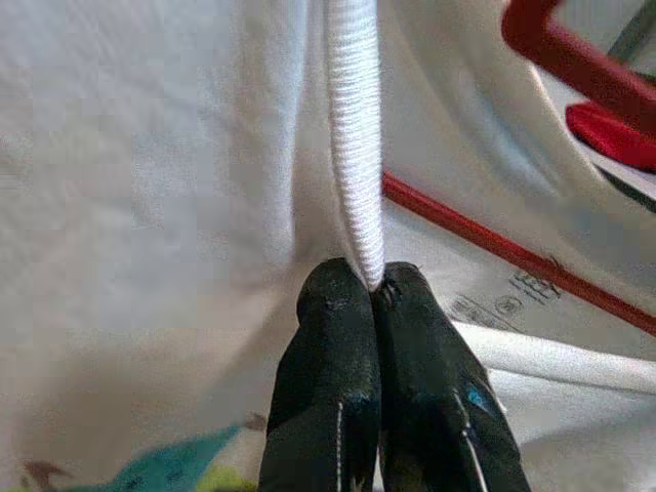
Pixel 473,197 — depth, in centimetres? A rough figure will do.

10

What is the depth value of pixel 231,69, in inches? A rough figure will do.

3

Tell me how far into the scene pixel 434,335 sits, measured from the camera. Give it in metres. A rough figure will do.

0.07

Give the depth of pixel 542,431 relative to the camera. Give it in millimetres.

119

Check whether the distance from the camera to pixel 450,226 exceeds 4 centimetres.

yes

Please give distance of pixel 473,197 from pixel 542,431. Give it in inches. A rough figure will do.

3

